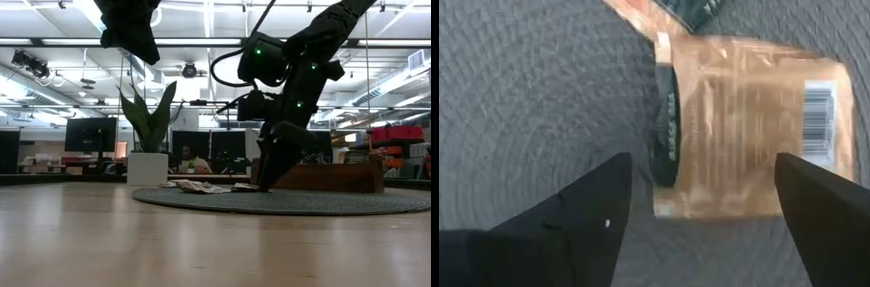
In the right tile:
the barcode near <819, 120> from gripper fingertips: 4.3 cm
